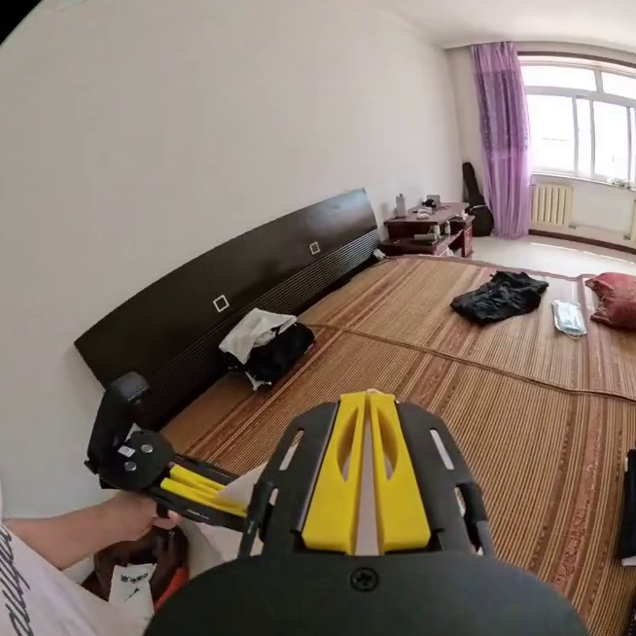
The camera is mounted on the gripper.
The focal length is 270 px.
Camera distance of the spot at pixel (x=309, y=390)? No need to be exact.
1.09 m

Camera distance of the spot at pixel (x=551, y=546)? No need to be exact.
0.33 m

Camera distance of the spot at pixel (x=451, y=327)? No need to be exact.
1.13 m

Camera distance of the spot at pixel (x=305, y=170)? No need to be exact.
1.71 m

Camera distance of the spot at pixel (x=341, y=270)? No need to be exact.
1.96 m

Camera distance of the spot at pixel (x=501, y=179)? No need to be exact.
2.86 m

